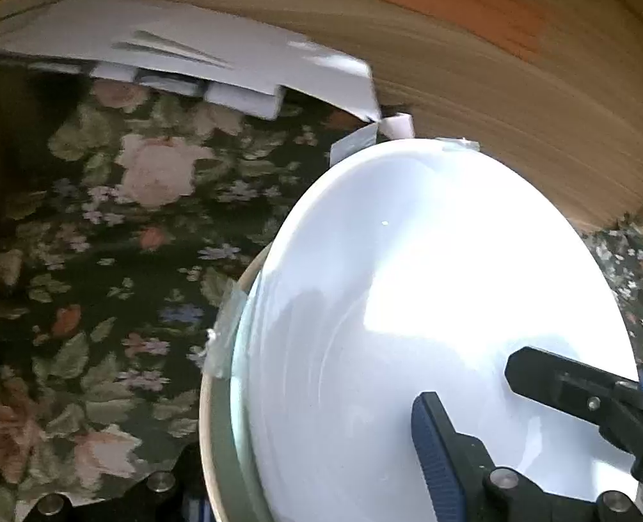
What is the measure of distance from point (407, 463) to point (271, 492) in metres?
0.059

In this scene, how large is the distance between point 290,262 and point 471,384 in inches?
3.40

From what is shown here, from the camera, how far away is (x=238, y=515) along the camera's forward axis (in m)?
0.067

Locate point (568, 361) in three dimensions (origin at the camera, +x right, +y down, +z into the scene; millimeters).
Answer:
(85, 33, 113)

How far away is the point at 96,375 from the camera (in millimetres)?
177

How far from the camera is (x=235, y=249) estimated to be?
27.8cm

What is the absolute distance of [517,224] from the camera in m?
0.131

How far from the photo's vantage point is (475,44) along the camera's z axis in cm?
32.3

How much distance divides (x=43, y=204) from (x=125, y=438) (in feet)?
0.531

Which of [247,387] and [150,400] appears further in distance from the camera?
[150,400]

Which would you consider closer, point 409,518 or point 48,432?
point 409,518

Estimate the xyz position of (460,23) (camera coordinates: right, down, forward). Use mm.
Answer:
(128, -231, 310)

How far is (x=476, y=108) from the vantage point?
371 mm

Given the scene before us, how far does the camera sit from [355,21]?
12.21 inches

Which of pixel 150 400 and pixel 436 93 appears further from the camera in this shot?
pixel 436 93

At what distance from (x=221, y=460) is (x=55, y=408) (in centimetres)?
14.3

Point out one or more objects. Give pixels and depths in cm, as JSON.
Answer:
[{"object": "pale green plate", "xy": [241, 453], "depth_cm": 7.5}, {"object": "wooden wall bearing coloured notes", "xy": [448, 0], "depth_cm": 29.4}, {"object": "white bowl", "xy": [428, 308], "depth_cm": 13.7}]

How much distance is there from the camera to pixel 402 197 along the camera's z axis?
12.2cm
